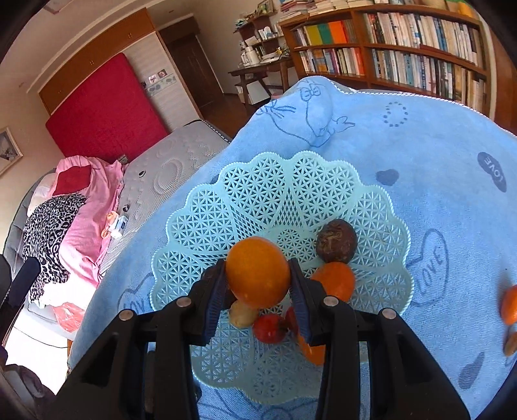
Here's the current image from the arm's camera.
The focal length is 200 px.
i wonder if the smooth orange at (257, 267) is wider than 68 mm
no
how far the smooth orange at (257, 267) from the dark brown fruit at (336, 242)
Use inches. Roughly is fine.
My estimate is 3 in.
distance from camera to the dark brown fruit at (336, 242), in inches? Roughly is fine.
Depth: 6 in.
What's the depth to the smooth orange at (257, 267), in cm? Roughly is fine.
10 cm, roughly.
